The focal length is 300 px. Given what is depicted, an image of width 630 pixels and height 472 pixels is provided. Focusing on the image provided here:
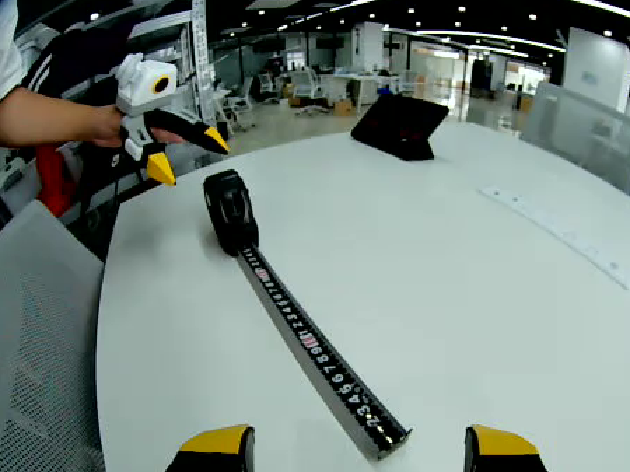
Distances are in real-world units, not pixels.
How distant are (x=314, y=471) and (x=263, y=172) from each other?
496 millimetres

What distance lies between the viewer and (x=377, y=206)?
0.398 metres

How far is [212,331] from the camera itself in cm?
24.4

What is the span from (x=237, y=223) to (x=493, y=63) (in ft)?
20.963

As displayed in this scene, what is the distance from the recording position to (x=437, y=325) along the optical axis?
0.730 feet

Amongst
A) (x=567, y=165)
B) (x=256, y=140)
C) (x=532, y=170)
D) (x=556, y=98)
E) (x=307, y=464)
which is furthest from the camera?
(x=256, y=140)

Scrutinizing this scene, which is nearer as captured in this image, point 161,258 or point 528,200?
point 161,258

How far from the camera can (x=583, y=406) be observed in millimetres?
129

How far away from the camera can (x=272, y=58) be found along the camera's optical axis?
16.742 ft

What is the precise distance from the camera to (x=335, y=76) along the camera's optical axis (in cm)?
454.7

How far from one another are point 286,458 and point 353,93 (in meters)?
5.109

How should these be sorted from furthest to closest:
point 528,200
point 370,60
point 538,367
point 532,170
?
point 370,60, point 532,170, point 528,200, point 538,367

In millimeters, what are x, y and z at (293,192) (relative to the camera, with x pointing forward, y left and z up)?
(459, 34, 68)

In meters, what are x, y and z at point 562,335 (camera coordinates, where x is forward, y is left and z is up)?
(0.189, -0.224, -0.083)

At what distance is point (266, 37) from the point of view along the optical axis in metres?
4.880

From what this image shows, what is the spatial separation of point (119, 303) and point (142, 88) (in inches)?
10.18

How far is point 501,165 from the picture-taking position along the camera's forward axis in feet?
1.750

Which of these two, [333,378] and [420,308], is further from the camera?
[420,308]

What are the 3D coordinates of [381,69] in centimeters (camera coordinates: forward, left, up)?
(478.2, -108.3, 313.2)

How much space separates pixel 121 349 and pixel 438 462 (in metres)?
0.290

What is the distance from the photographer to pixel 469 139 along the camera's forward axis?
706 millimetres

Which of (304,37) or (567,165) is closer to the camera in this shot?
(567,165)

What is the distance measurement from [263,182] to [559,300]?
18.46 inches
